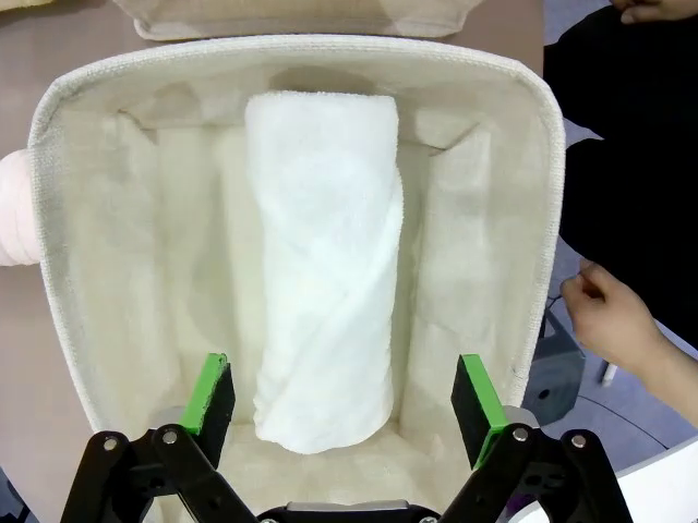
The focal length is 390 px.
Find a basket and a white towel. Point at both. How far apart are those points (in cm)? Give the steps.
Basket: pixel (546, 219), depth ≈ 16.4 cm
White towel: pixel (324, 262), depth ≈ 18.6 cm
Offset in the image plane ≈ 10.4 cm
Depth offset = 18.6 - 16.4 = 2.2 cm
Total distance = sqrt(offset in the image plane^2 + depth offset^2) = sqrt(10.4^2 + 2.2^2) = 10.6 cm
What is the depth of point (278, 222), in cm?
18.3
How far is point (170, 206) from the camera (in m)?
0.242
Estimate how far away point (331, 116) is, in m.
0.166
